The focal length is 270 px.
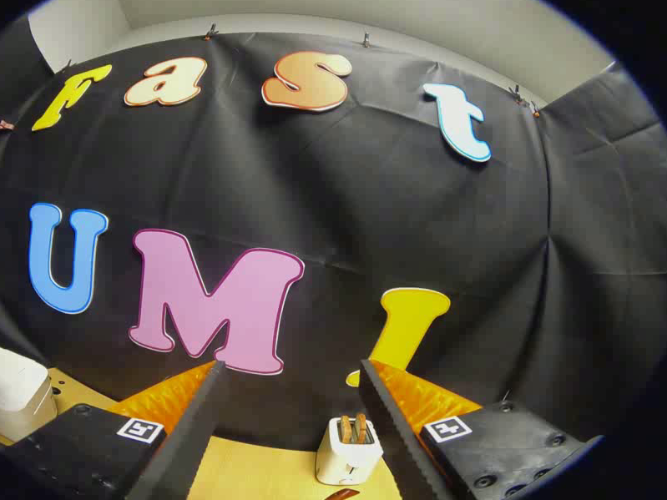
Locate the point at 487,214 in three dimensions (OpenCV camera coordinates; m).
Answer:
(0.390, -0.097, 0.584)

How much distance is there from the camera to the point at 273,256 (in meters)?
0.509

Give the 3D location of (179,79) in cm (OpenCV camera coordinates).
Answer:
(-36.2, -49.8, 46.1)

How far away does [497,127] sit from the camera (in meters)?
0.615

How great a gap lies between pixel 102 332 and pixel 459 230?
2.875 ft

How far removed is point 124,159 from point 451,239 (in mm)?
760

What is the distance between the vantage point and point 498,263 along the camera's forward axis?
58.6cm

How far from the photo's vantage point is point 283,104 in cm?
51.5

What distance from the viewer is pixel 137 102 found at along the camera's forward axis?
1.420ft

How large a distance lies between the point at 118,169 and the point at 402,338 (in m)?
0.767

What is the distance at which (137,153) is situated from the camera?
0.433 meters

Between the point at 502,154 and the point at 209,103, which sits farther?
the point at 502,154

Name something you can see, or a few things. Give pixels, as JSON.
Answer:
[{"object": "wooden table", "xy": [244, 475]}, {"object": "white toaster", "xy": [346, 448]}, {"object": "cooker", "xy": [2, 387]}]

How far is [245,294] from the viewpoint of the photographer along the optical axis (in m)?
0.502

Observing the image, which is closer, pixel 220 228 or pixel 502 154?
pixel 220 228

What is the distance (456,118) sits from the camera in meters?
0.587

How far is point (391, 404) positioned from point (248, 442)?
0.741 metres
